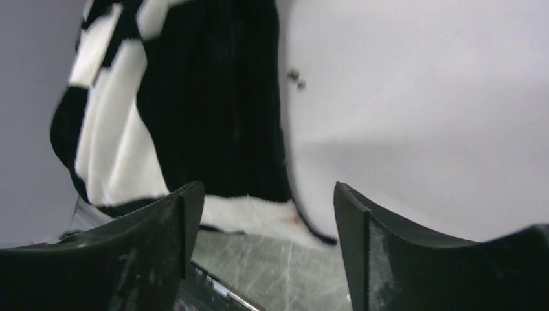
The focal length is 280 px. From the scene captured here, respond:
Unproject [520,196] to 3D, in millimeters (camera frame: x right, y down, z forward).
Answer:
(127, 22, 146)

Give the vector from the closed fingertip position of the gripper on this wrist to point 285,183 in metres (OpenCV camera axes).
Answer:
(0.010, 0.003, 0.062)

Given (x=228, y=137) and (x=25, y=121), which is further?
(x=25, y=121)

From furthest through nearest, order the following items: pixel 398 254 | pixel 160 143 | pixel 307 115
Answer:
pixel 160 143
pixel 307 115
pixel 398 254

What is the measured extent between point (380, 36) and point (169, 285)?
0.565 feet

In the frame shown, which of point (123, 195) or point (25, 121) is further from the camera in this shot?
point (25, 121)

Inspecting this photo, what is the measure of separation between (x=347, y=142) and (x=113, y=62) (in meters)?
0.226

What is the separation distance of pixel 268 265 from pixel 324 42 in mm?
309

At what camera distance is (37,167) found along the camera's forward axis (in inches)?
24.53

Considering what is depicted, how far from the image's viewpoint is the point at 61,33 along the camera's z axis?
23.76 inches

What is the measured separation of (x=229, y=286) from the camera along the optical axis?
421 millimetres

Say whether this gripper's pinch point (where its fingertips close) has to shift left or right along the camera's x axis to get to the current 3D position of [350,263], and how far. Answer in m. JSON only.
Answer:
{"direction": "right", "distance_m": 0.033}

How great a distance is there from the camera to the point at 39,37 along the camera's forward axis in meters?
0.575

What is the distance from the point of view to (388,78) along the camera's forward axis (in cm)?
17.1

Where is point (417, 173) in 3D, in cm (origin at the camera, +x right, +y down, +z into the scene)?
(8.2, 1.2, 16.7)

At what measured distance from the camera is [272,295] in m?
0.381

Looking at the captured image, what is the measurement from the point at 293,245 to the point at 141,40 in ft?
0.957

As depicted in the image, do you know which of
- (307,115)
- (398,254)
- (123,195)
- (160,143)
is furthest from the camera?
(123,195)

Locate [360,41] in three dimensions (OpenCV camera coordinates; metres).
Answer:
(0.051, -0.071, 0.176)

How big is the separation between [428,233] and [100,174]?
0.336 meters

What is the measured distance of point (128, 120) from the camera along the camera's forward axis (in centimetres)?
27.1

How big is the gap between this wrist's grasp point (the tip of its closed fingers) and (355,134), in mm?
72

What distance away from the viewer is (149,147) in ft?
0.895

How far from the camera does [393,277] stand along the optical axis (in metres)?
0.069

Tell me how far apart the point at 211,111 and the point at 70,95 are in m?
0.257

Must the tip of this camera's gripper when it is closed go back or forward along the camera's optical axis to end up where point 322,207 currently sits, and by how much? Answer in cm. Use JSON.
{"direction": "forward", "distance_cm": 5.5}
